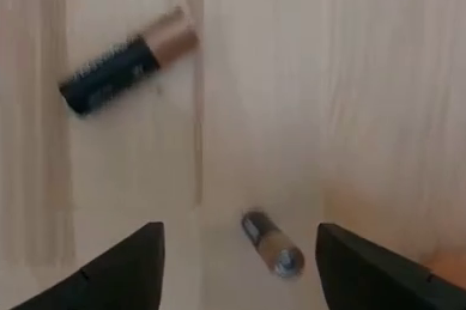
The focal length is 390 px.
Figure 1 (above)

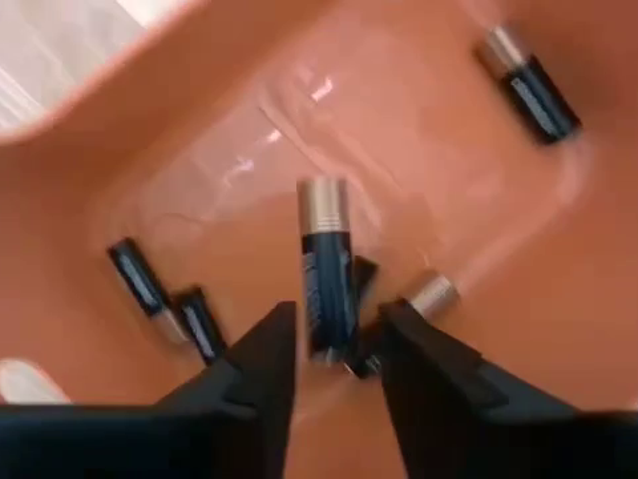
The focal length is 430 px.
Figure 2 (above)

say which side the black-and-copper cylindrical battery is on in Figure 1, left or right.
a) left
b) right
a
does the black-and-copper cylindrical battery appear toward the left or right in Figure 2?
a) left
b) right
b
